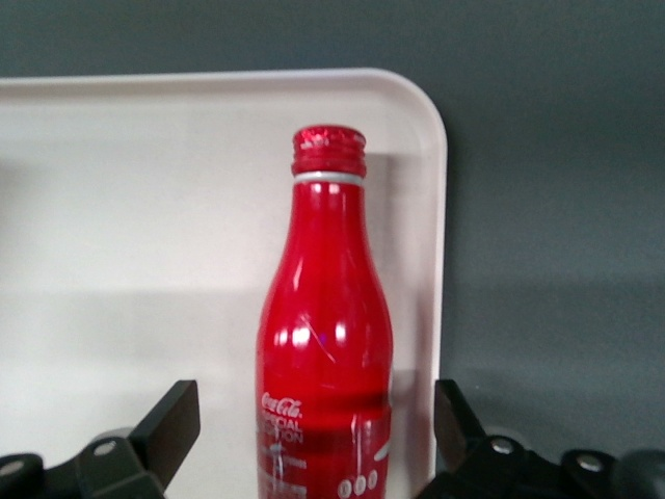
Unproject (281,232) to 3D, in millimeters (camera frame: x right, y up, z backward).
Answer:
(-28, 9, -198)

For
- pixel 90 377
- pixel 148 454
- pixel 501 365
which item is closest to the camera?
pixel 148 454

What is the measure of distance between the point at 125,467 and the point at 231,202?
135mm

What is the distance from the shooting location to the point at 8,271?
0.701 ft

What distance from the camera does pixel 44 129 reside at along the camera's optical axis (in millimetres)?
217

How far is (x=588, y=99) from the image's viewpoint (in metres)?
0.18

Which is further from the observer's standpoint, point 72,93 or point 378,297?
point 72,93

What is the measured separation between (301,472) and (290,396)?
0.03 m

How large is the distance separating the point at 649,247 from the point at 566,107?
0.07 meters

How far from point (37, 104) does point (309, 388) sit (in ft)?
0.70

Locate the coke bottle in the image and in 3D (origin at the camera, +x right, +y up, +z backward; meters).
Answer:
[323, 343], at (-0.005, -0.034, -0.146)

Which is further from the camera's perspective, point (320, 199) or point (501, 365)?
point (501, 365)

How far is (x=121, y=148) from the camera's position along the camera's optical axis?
0.693 ft

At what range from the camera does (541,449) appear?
0.590ft

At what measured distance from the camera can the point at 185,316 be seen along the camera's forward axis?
202 millimetres

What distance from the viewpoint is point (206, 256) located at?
0.20m

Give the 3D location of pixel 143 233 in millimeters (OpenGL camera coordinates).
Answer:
(-100, 9, -207)

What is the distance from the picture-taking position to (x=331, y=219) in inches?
6.19
